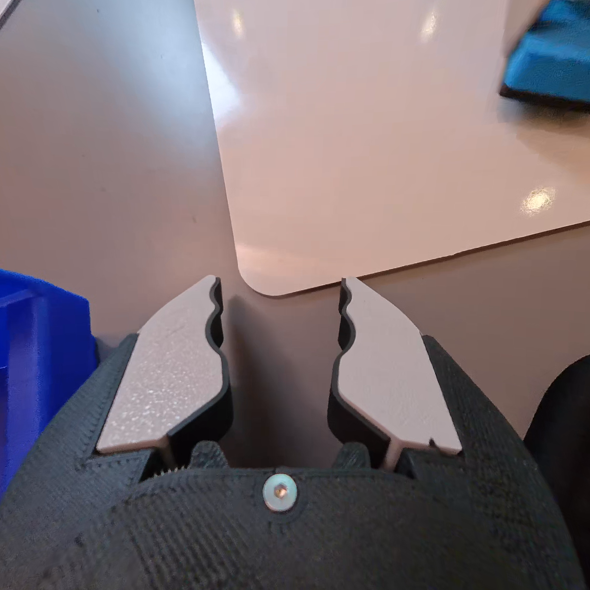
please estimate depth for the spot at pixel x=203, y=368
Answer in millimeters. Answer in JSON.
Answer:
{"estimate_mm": 77}
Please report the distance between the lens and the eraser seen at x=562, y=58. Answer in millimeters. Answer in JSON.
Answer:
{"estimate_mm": 133}
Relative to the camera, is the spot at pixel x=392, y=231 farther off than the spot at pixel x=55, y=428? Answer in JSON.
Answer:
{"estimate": true}
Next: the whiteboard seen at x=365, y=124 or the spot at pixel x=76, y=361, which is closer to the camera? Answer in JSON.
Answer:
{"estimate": "spot at pixel x=76, y=361"}
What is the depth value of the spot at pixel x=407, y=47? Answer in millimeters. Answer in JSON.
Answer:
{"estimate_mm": 188}
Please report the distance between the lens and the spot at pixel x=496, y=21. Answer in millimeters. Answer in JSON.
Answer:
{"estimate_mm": 186}
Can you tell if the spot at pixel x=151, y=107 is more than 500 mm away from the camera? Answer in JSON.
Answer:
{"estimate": false}
